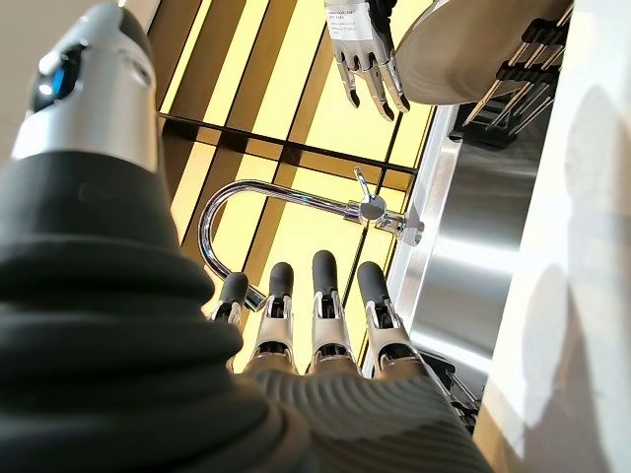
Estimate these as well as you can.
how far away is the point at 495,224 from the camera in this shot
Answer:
50.4 centimeters
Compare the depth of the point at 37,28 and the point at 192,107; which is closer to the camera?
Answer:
The point at 37,28
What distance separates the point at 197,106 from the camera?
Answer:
89.9 centimeters
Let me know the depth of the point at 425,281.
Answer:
51.9 centimeters
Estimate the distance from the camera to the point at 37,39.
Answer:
67.7 centimeters
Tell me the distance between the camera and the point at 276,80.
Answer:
85.3 centimeters
